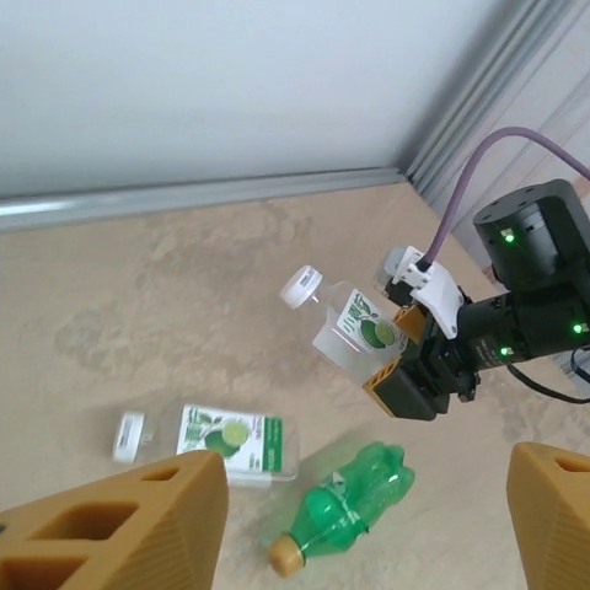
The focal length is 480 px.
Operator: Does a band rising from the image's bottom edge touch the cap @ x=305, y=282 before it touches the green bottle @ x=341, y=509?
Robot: no
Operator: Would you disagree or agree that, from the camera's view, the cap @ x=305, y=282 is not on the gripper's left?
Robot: disagree
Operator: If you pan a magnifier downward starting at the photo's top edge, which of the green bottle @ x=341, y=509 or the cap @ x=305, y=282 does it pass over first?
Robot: the cap
